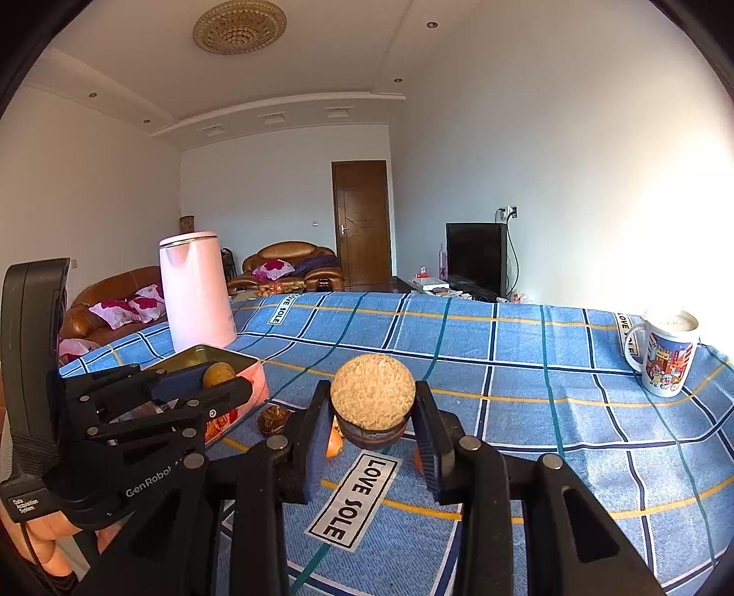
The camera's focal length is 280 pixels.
Measured from the camera, the farther of the spot at [373, 463] and the spot at [239, 189] is the spot at [239, 189].
The z-distance from the camera to the spot at [228, 150] is 3.555 m.
The camera sees the spot at [297, 473] at a depth of 0.065 m.
The segment joining the spot at [228, 150] and the spot at [239, 189] has a length of 0.744 m.
The distance between the lens and the spot at [264, 349] is 0.448 m.
In the real scene, the spot at [438, 182] and the spot at [373, 463] are separated by 2.819 m, point to point.
Comparing how far the spot at [438, 182] and the spot at [322, 432] are from the camera, the nearer is the spot at [322, 432].
The distance of the spot at [297, 473] from the spot at [322, 432] is about 0.023 m.
